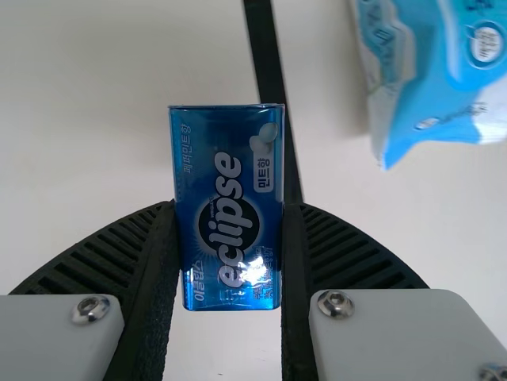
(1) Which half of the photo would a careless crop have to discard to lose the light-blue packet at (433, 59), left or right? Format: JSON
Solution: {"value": "right"}
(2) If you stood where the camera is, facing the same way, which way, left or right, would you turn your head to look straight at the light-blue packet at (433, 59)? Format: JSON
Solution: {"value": "right"}
